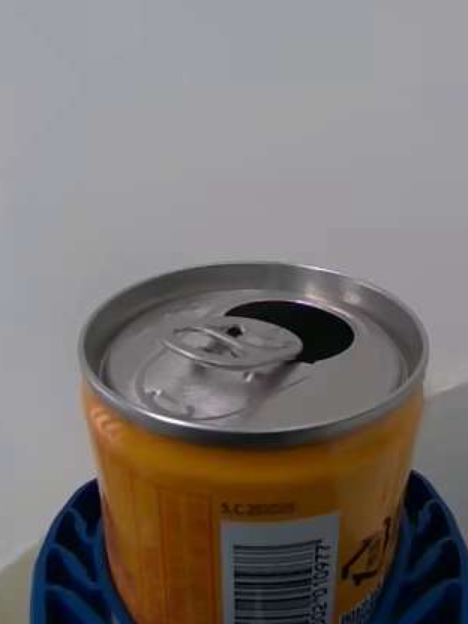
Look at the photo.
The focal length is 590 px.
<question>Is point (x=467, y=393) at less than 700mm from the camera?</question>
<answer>Yes</answer>
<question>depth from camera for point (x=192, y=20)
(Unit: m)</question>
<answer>0.384m</answer>
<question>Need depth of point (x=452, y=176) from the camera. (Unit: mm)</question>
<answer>339mm</answer>
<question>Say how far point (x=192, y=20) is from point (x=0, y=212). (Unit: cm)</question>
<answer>21.3cm</answer>
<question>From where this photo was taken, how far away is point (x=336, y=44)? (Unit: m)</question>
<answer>0.355m</answer>
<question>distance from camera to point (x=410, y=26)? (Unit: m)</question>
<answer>0.337m</answer>
